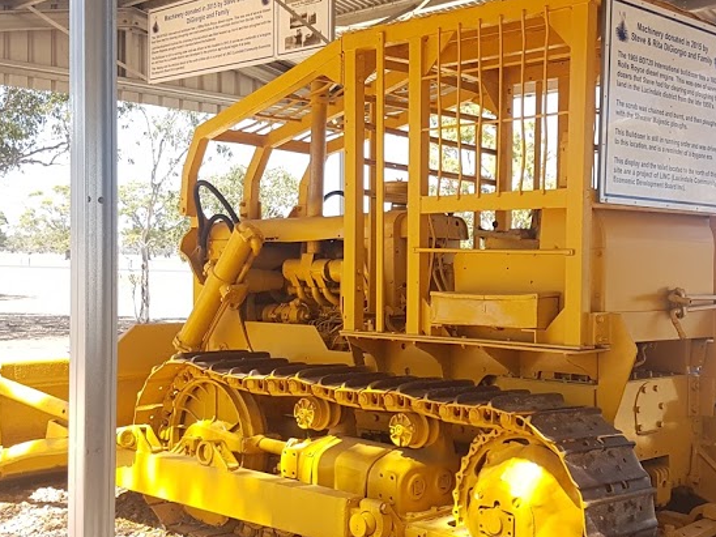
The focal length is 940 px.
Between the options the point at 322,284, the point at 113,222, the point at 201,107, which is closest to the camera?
the point at 113,222

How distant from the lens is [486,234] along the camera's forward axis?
5765 millimetres

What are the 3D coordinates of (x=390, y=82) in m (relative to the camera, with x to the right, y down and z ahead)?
(0.23, -1.28, 6.52)

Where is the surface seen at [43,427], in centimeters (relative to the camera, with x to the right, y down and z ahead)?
(-263, 135, 817)

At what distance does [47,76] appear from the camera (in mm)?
11547

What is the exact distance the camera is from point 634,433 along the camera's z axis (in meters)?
5.31

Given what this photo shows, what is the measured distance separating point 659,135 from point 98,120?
118 inches

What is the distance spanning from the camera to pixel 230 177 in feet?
96.0

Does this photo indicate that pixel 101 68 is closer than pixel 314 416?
Yes

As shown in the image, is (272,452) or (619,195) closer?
(619,195)

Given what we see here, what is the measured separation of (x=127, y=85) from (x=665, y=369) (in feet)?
26.3

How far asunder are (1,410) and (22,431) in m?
0.28

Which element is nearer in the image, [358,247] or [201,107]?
[358,247]

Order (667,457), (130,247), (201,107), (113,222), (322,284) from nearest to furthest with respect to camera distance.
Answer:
(113,222)
(667,457)
(322,284)
(201,107)
(130,247)

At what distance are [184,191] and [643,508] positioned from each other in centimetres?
489

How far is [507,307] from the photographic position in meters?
5.10

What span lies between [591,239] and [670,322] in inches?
35.9

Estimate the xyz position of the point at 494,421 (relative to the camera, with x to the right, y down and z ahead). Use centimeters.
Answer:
(73, 81, 492)

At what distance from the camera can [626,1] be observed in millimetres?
5011

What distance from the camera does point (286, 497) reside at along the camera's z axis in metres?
5.83

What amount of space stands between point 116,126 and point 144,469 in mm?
3098

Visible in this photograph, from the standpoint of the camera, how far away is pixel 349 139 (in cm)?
610

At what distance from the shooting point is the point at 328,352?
262 inches
